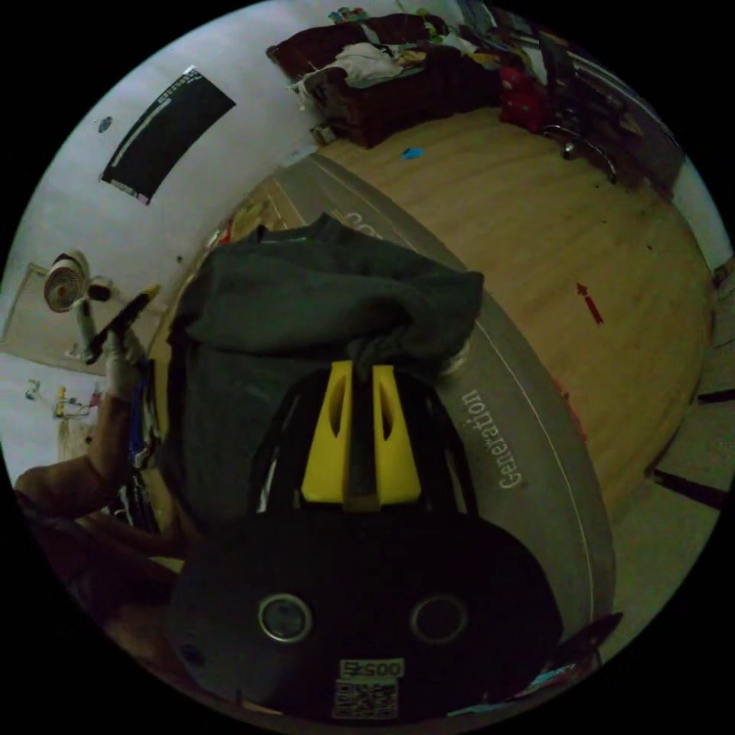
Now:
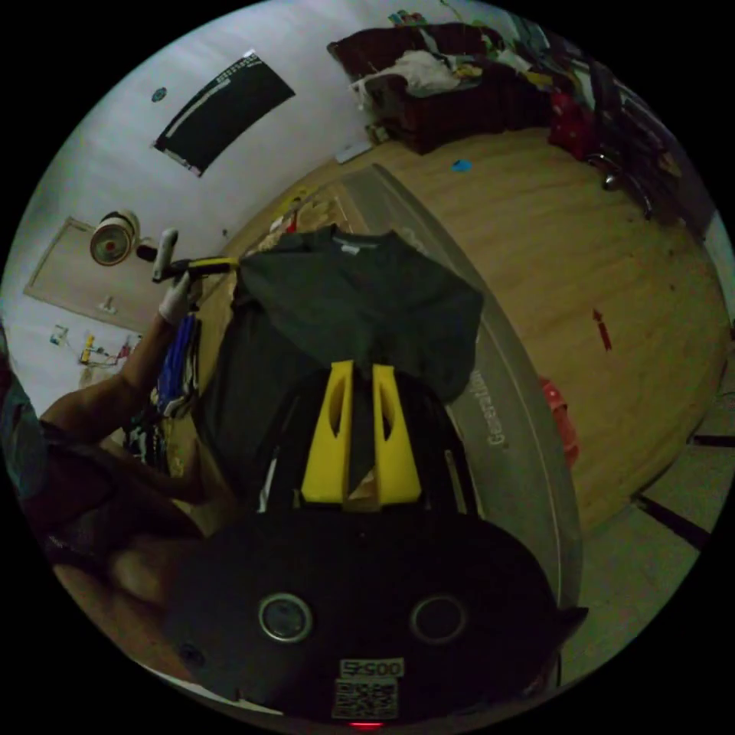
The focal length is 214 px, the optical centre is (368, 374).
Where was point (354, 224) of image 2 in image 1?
[290, 220]
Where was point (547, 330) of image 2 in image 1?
[533, 312]
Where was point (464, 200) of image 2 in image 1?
[420, 187]
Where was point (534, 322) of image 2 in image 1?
[517, 306]
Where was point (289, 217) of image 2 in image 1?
[225, 228]
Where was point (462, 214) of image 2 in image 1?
[421, 201]
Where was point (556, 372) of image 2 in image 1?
[549, 357]
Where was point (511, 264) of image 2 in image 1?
[482, 246]
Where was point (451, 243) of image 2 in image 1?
[409, 222]
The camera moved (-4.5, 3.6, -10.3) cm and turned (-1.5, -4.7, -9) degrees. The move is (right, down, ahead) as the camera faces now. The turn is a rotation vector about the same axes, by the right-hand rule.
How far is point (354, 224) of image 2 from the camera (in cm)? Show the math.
Same point in image 1: (290, 220)
Lens distortion: too large to triangulate
Depth ≈ 46.6 cm
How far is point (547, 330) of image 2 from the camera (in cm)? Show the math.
Same point in image 1: (533, 312)
Lens distortion: too large to triangulate
Depth ≈ 64.7 cm
